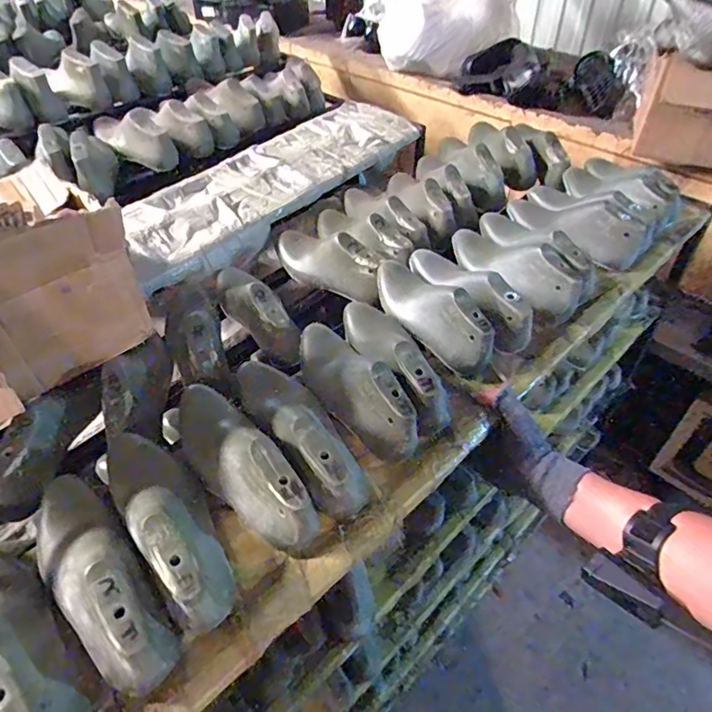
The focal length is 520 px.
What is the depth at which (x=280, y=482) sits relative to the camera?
47.2 cm

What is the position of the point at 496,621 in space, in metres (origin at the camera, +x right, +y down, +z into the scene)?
(0.366, 0.691, 1.348)

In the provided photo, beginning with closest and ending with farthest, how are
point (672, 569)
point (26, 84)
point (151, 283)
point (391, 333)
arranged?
1. point (672, 569)
2. point (391, 333)
3. point (151, 283)
4. point (26, 84)

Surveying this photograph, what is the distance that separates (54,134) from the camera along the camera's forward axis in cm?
105.4

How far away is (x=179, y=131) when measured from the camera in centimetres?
116.2

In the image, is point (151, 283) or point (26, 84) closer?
point (151, 283)

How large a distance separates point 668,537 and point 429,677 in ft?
3.301

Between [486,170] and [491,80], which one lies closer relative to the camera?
[486,170]

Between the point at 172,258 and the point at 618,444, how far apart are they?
120.5cm

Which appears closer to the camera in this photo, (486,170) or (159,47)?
(486,170)

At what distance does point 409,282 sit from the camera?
2.514 ft

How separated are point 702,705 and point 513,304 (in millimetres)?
1292

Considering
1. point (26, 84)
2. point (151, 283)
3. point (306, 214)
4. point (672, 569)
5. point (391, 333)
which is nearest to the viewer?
point (672, 569)

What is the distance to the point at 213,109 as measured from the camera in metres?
1.188

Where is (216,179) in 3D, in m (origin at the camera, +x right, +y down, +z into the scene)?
(-0.279, -0.353, 1.035)

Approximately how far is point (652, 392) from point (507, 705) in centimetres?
83.4

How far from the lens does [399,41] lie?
4.971 feet

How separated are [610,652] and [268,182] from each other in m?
1.449

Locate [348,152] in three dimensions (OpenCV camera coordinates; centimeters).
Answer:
(-1.7, -44.0, 112.0)

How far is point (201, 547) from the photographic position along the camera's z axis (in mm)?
451

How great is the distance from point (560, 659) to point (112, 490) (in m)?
1.310

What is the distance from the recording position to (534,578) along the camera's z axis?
142.1 cm

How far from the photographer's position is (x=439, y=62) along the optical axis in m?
1.495
